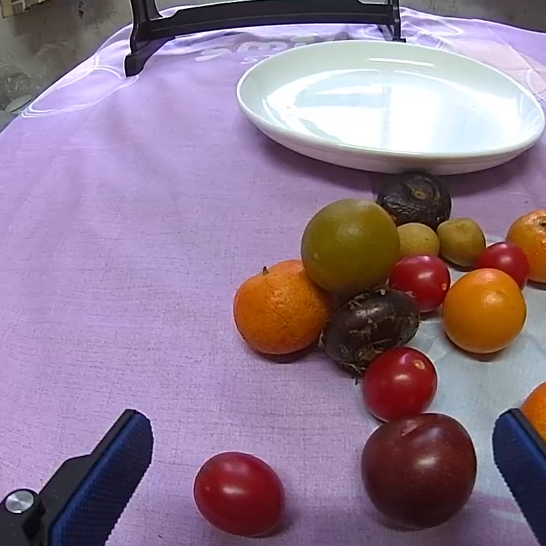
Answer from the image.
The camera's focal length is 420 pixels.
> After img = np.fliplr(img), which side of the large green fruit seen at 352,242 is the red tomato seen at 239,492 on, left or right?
right
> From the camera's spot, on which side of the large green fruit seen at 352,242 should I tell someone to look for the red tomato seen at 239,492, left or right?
left
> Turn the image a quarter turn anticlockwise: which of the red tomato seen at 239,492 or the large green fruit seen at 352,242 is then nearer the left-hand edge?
the large green fruit
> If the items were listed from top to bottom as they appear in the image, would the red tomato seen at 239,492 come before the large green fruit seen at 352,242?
no
